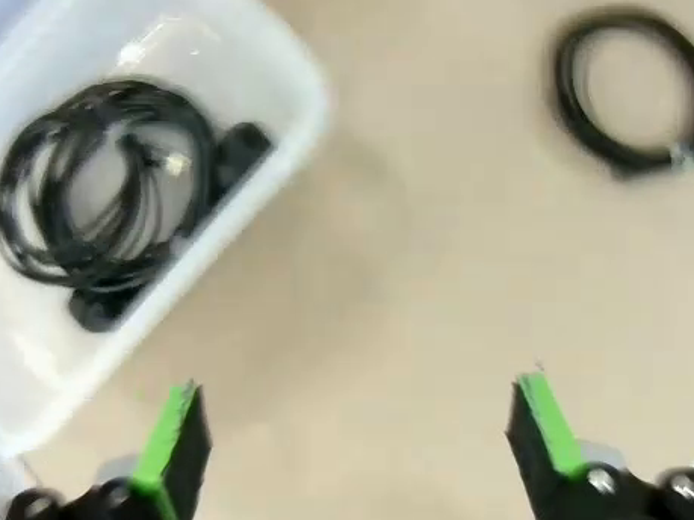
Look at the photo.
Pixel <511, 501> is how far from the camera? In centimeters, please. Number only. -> 39.2
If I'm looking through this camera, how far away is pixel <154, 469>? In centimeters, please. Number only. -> 10.2
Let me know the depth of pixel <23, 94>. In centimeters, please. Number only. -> 34.9
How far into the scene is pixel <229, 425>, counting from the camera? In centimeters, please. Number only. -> 40.9
